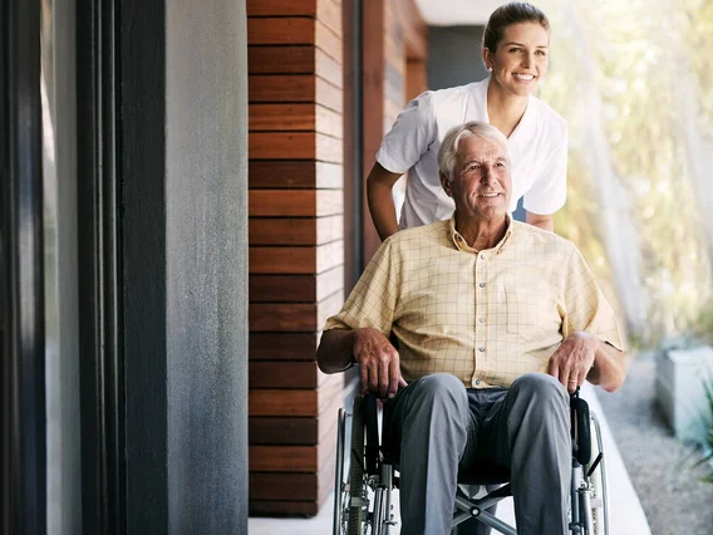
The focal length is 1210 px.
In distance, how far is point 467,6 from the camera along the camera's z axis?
5.39m

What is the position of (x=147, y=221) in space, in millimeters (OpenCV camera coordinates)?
(-434, -95, 2511)

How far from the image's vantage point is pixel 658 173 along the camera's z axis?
6163mm

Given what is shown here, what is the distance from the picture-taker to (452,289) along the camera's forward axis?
2806 millimetres

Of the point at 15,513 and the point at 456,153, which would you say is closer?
the point at 15,513

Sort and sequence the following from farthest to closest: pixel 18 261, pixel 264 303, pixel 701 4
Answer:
1. pixel 701 4
2. pixel 264 303
3. pixel 18 261

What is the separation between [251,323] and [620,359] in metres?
1.67

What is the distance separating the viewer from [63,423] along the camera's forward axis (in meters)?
2.36

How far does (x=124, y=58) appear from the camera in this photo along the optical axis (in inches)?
97.8

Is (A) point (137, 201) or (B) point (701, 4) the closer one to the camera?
(A) point (137, 201)

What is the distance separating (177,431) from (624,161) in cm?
405

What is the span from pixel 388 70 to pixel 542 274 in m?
3.18

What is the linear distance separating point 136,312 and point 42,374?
1.01ft

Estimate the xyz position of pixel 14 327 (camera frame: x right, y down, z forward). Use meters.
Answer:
(-0.61, 0.11, 2.14)

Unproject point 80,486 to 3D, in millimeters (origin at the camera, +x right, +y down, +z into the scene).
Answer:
(-559, 444, 2451)

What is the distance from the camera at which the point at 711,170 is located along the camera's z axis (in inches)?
238

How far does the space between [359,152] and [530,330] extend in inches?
129

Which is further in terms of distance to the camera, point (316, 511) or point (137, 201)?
point (316, 511)

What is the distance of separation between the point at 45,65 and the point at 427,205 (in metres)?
1.29

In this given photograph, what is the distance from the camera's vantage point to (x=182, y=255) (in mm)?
2646

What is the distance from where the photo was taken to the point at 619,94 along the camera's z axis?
20.3ft

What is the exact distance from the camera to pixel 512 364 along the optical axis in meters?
2.76

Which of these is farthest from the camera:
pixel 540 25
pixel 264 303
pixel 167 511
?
pixel 264 303
